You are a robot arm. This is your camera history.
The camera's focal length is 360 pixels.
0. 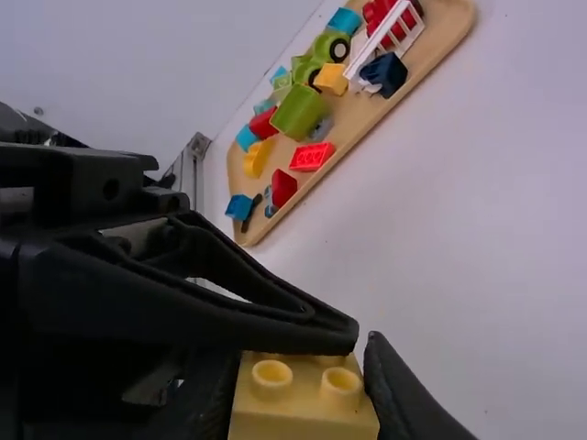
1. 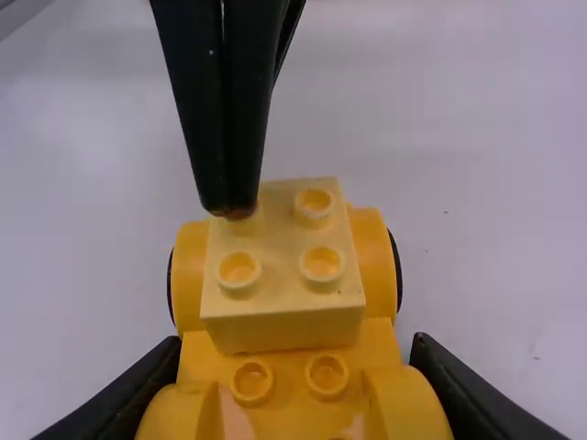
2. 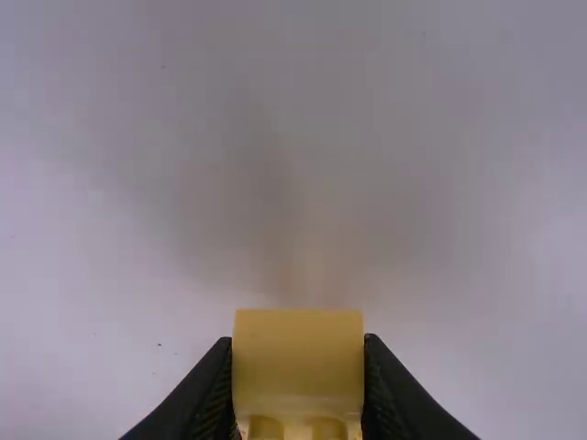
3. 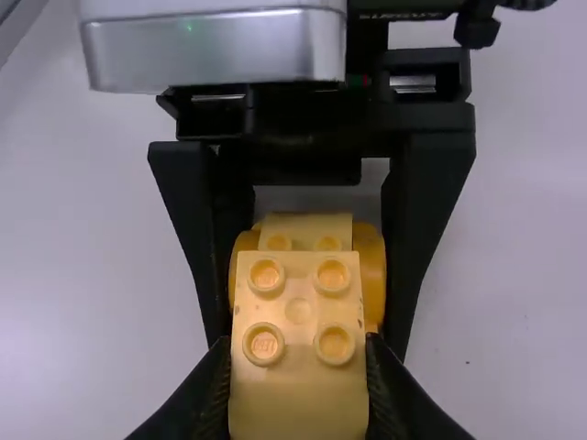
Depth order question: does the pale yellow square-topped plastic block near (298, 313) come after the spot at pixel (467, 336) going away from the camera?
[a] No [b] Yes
[a] No
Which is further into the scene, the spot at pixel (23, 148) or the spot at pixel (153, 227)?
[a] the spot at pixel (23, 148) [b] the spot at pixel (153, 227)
[a] the spot at pixel (23, 148)
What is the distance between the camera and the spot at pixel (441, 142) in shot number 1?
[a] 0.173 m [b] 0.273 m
[a] 0.173 m
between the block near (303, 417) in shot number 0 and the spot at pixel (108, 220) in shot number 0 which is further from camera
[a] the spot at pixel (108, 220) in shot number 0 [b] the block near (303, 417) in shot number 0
[a] the spot at pixel (108, 220) in shot number 0
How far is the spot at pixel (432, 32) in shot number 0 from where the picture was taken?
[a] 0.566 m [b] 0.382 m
[b] 0.382 m
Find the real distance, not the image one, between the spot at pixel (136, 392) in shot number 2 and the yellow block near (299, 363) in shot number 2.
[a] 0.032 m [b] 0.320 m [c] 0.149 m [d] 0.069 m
[c] 0.149 m
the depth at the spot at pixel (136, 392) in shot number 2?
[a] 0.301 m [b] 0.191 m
[b] 0.191 m
